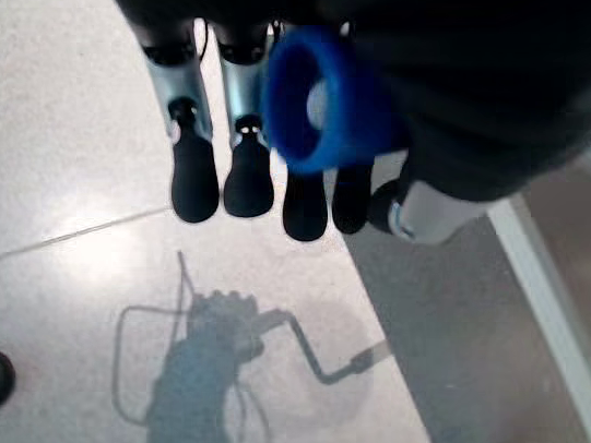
1. Identify the one closer to the camera: point <472, 289> or point <179, 287>.
Point <179, 287>
2. between point <133, 56> and point <114, 347> which is further from camera
Point <133, 56>
3. For this image, determine the depth of point <353, 433>. Give it in cm.
41.3 centimeters
4. From this vantage point, how far off is point <294, 95> (cm)?
10.4 centimeters
